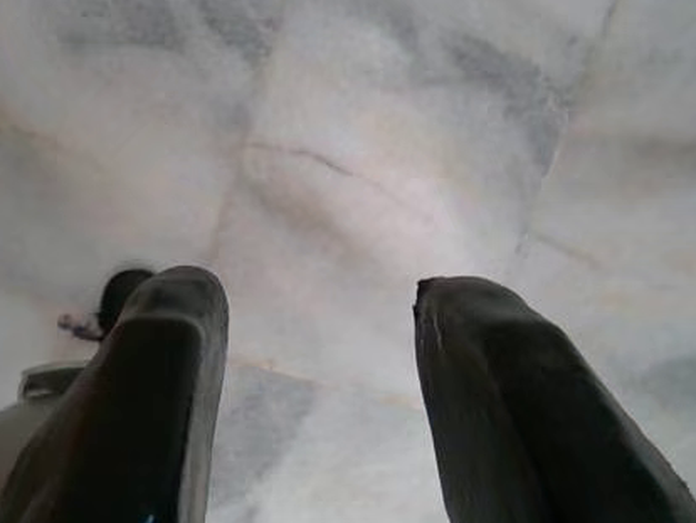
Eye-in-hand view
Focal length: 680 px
How far back is the point at (476, 51) relative to the point at (560, 352), as seen by the camera?
58.7 cm
Looking at this photo, what's the depth of the point at (661, 263)?
70.1 cm
what depth is the point at (638, 241) at
69.6 cm
depth of the point at (347, 296)
65.9 cm
How far do you reckon the point at (286, 520) is from the point at (560, 352)?
65.0 cm
please estimate depth for the point at (286, 520)
66.9 cm
Say the depth of the point at (157, 86).
62.2 cm
